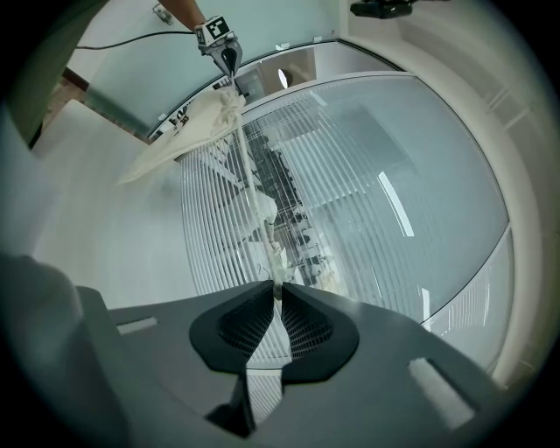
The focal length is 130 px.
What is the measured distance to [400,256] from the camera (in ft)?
0.997

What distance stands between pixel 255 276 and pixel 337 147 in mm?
505

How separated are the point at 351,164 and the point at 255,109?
474mm

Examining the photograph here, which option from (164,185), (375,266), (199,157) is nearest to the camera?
(375,266)

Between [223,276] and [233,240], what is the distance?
0.137 metres

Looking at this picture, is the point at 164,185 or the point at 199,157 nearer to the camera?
the point at 164,185

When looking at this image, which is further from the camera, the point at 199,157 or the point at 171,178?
the point at 199,157

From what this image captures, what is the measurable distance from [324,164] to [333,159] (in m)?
0.036

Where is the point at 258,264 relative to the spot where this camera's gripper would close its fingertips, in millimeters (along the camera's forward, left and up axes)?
(296, 63, -85)

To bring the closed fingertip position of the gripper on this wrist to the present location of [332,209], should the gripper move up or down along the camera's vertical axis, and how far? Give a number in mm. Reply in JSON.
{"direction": "up", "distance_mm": 87}

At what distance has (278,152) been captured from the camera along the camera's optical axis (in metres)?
0.444

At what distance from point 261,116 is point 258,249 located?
1.813 ft

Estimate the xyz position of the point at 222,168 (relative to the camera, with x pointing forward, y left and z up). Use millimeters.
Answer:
(490, 235, 214)

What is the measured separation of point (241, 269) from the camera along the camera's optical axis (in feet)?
1.356

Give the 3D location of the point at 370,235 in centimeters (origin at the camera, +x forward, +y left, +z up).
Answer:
(33.8, -25.9, -4.2)

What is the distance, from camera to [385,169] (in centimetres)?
34.8

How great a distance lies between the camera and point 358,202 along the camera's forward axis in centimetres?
35.9

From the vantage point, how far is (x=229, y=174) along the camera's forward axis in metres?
0.478

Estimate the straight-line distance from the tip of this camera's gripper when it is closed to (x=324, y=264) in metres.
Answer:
0.293

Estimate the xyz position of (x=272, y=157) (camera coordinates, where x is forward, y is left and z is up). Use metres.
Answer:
(0.446, 0.030, 0.230)

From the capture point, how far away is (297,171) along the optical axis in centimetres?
41.8

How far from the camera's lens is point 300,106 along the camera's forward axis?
1.473 feet

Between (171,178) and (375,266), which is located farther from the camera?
(171,178)

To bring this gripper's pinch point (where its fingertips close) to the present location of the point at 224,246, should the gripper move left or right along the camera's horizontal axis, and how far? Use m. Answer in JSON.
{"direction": "left", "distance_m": 0.190}

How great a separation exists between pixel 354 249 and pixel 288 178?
11.84 inches

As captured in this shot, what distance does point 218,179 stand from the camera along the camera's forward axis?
0.487 meters

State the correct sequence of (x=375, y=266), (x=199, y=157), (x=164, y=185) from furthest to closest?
(x=199, y=157) > (x=164, y=185) > (x=375, y=266)
